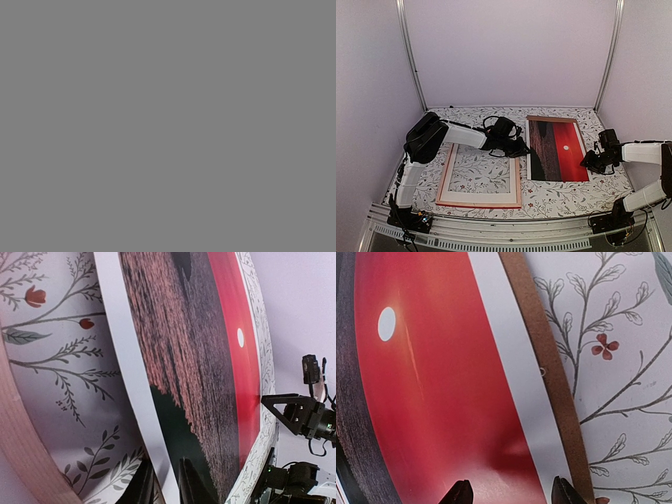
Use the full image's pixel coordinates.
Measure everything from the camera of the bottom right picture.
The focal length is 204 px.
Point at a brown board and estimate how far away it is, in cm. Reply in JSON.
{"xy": [548, 380], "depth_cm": 9.3}
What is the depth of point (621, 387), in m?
0.083
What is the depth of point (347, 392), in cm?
16.8
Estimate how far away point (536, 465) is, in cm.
9.8
